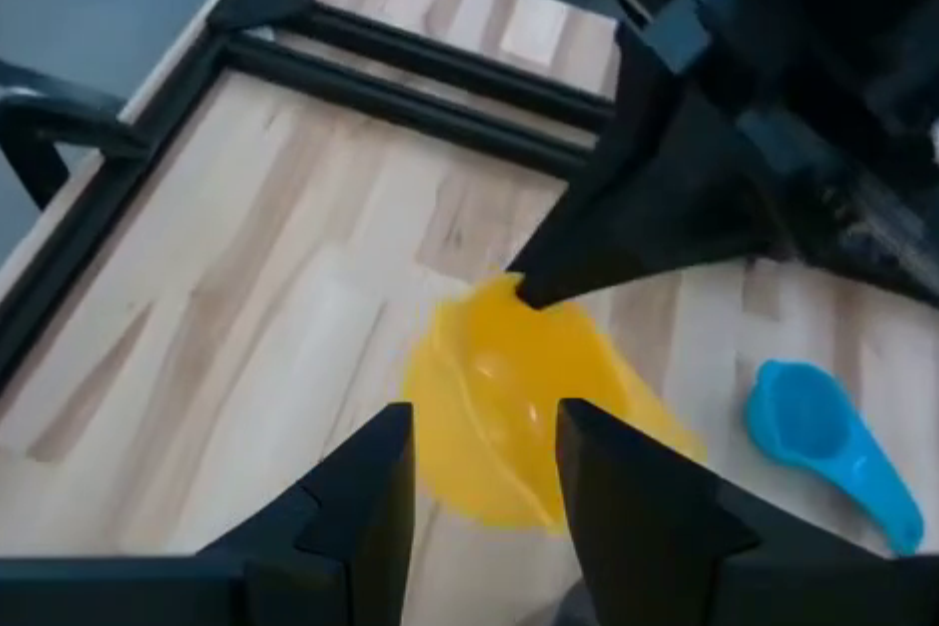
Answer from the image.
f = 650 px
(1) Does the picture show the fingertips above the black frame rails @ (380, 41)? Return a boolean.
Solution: false
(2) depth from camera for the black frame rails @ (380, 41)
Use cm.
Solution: 48.9
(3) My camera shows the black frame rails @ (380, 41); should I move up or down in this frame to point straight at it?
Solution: up
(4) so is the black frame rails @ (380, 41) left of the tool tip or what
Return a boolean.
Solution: true
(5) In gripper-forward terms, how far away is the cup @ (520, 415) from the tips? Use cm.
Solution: 8.4
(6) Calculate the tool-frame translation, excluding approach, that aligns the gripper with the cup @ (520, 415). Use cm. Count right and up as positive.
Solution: 1.9, -4.3
